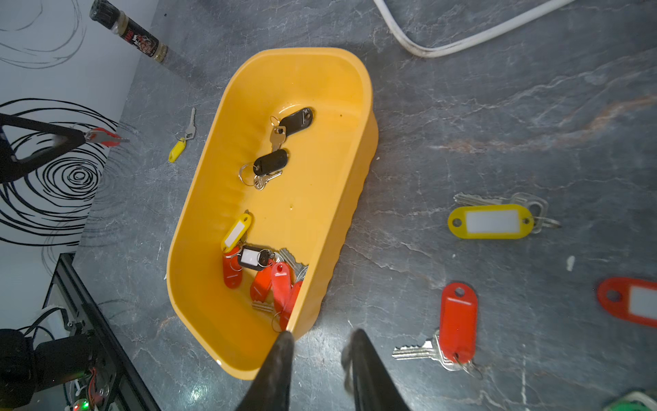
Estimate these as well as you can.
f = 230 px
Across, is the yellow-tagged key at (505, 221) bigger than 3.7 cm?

nope

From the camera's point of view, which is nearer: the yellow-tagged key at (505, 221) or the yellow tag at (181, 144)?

the yellow-tagged key

